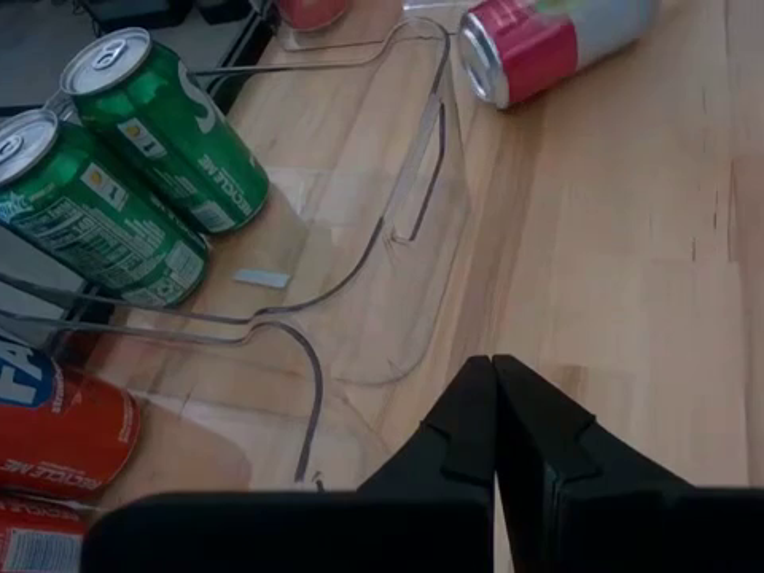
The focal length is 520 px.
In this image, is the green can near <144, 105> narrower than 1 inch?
no
